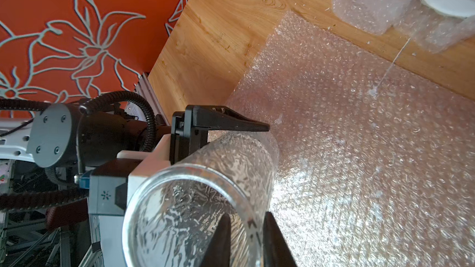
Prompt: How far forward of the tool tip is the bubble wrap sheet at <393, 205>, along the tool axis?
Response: 0.093 meters.

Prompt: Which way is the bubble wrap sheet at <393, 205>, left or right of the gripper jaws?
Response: Right.

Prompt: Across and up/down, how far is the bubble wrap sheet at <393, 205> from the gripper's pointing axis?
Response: Right: 0.174 meters and down: 0.100 meters.

